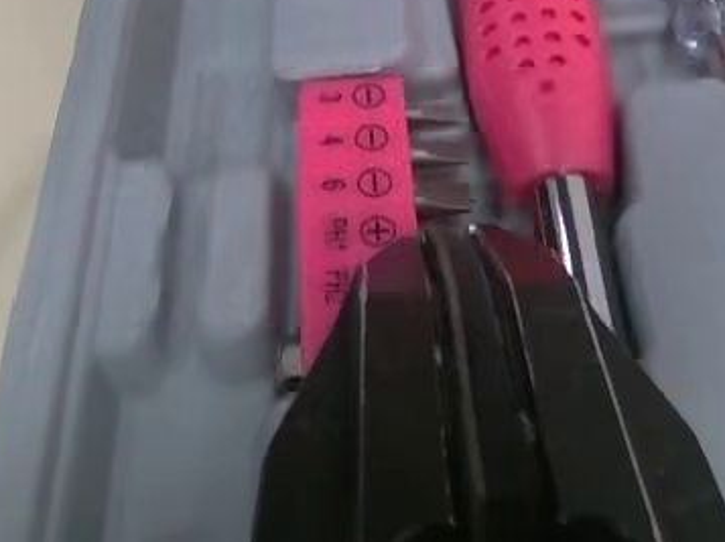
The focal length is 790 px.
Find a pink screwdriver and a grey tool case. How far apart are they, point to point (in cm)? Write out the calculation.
Pink screwdriver: pixel (533, 37), depth ≈ 11.6 cm
Grey tool case: pixel (135, 402), depth ≈ 10.3 cm
Gap in the image plane ≈ 7.4 cm
Depth gap = 11.6 − 10.3 = 1.3 cm
Distance = √(gap in the image plane² + depth gap²) = √(7.4² + 1.3²) = 7.5 cm
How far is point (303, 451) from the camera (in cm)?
6.3
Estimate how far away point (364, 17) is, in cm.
12.3
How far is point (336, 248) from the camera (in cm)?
10.5
